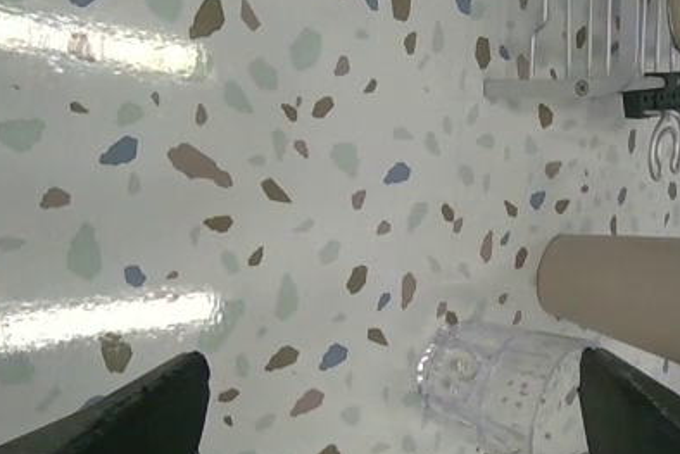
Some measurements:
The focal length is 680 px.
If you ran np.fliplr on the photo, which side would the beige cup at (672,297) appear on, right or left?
left
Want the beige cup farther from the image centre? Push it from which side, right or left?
left
